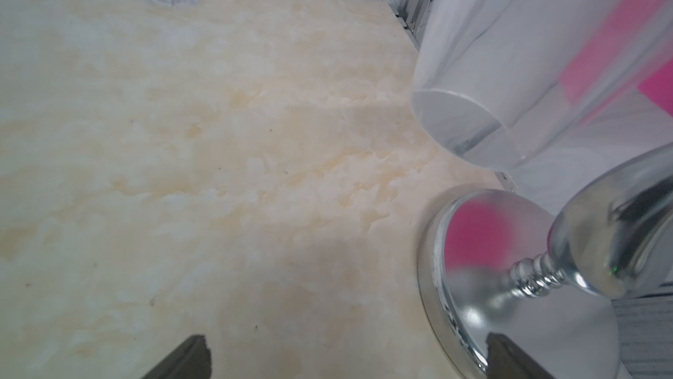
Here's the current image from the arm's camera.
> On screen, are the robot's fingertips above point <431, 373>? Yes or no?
Yes
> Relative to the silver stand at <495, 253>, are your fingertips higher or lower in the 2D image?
Lower
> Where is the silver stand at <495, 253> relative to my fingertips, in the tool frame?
10.3 centimeters to the right, 4.9 centimeters down and 9.3 centimeters forward
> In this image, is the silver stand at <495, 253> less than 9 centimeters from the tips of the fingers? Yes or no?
No
